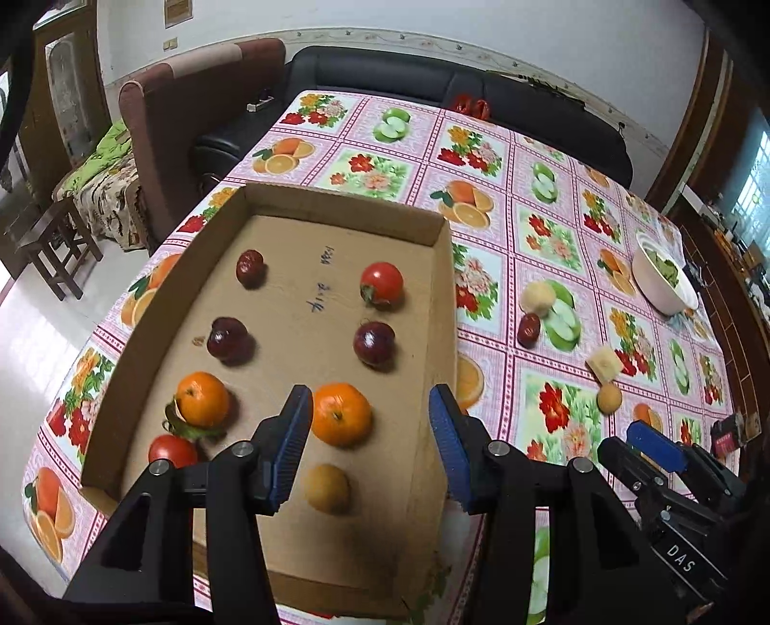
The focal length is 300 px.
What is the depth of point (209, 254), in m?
0.228
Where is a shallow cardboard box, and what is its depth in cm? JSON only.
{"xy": [435, 231], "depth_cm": 26.6}
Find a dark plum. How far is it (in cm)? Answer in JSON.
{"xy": [374, 342], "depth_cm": 18.8}
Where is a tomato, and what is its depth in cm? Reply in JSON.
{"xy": [382, 284], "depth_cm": 21.2}
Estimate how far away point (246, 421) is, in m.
0.168
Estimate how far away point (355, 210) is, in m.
0.265
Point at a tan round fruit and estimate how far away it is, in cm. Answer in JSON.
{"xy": [328, 486], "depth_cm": 13.5}
